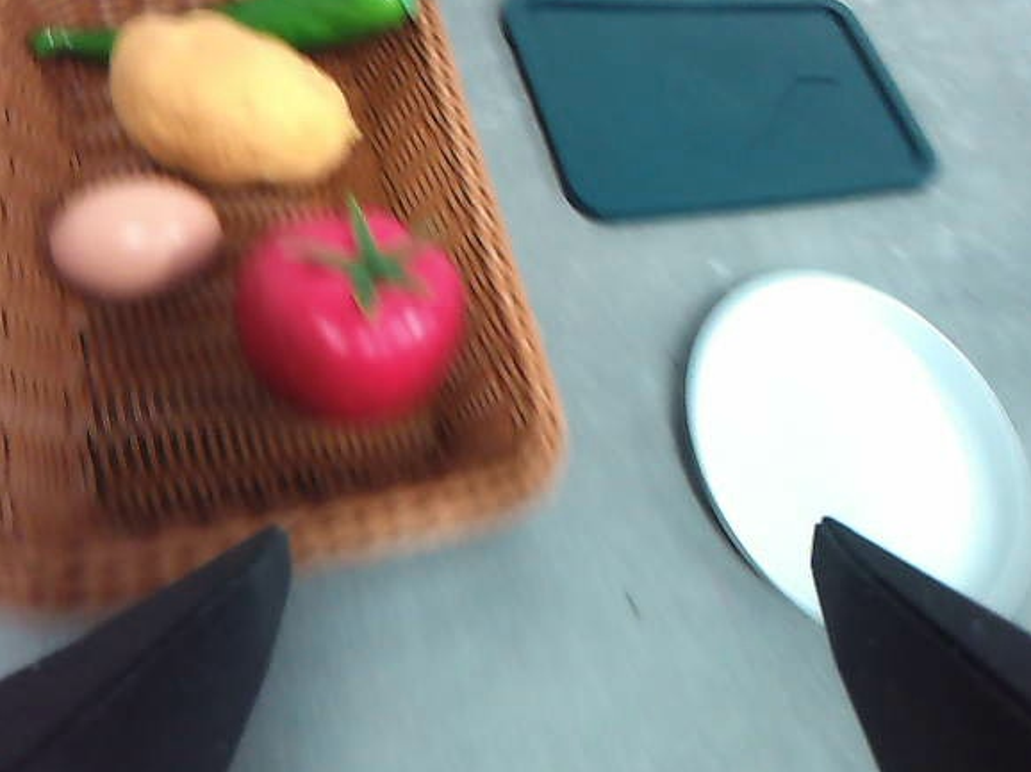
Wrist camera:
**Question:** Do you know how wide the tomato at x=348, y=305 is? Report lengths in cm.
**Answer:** 8.2

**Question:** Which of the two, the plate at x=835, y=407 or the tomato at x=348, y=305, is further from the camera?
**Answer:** plate

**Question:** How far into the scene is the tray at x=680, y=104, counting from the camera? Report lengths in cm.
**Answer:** 49.5

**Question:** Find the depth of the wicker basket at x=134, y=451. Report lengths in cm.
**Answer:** 30.5

